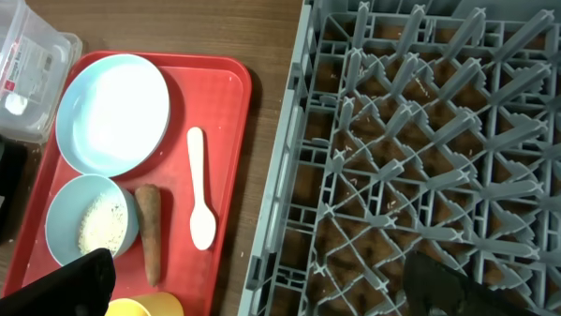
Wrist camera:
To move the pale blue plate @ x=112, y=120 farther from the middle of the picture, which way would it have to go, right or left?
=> left
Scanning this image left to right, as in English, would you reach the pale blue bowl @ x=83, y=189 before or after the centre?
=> before
